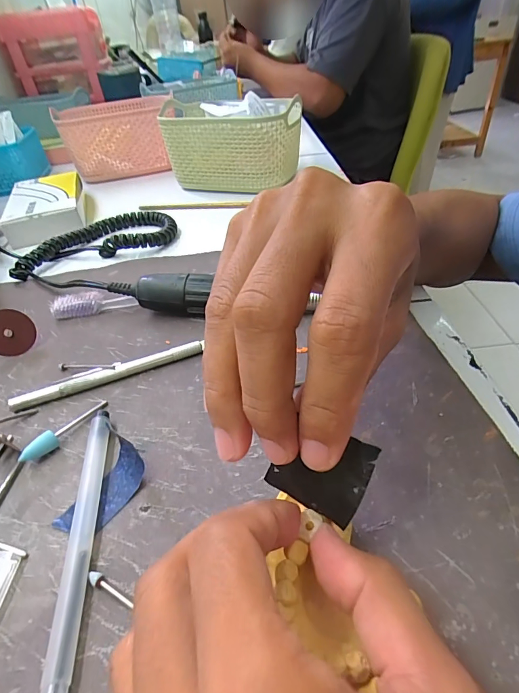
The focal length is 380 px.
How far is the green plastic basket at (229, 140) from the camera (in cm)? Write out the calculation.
Opposite edges: (163, 141), (300, 141)
Real size ≈ 17.3 cm
Size in the image = 300 - 163 = 137 px
Depth = focal length * real size / size in the image = 380 * 17.3 / 137 = 48.0 cm
